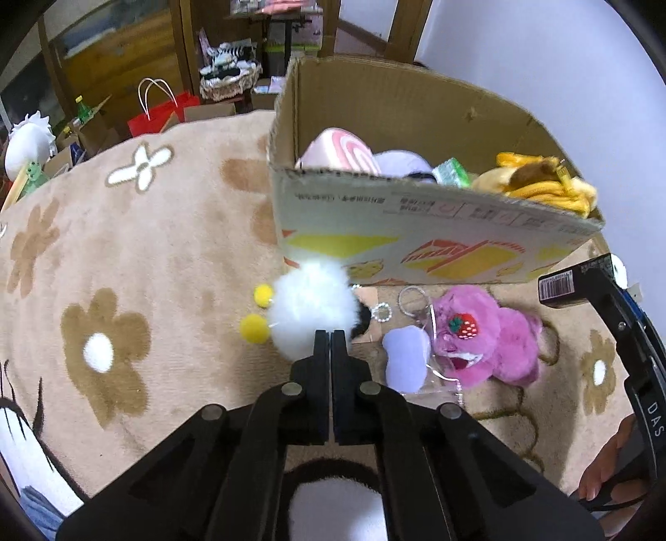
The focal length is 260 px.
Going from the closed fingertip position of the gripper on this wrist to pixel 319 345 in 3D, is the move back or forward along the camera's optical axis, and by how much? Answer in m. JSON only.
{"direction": "back", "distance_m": 0.024}

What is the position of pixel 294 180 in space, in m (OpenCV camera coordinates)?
(-0.013, -0.033, 0.088)

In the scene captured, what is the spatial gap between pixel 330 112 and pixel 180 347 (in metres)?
0.224

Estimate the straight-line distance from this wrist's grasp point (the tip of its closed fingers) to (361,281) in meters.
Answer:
0.061

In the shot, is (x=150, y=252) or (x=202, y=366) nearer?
(x=202, y=366)

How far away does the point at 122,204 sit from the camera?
20.2 cm

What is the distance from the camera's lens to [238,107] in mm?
884

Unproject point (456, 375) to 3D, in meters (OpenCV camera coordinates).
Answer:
(0.087, 0.071, 0.151)

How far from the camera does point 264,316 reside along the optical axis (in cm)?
17.1

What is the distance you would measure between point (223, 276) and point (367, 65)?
0.655 feet

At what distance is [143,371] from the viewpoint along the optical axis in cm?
14.2

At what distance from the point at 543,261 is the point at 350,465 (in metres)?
0.215

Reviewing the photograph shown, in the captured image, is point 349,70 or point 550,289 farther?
point 349,70

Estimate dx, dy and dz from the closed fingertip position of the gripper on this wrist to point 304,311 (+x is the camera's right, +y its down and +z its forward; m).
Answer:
(-0.013, -0.014, 0.001)

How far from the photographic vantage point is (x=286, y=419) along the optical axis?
7.0 centimetres

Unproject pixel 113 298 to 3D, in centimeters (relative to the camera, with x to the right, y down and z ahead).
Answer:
(-18.5, 2.2, 16.1)

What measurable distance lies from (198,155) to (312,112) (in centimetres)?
13.5

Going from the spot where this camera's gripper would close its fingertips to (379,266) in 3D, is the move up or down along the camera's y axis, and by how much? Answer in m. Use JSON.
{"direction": "up", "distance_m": 0.038}

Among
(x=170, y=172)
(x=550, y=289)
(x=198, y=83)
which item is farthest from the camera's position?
(x=198, y=83)

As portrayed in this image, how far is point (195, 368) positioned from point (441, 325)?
16.6 cm

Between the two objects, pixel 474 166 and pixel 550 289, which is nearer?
pixel 550 289

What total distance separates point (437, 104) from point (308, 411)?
0.245 metres

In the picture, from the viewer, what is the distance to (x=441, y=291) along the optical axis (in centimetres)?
19.4

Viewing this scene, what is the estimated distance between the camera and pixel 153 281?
172mm

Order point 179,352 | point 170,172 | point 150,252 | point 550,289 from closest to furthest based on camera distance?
point 550,289 < point 179,352 < point 150,252 < point 170,172

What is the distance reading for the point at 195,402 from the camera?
14.0cm

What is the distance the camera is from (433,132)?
20.9 centimetres
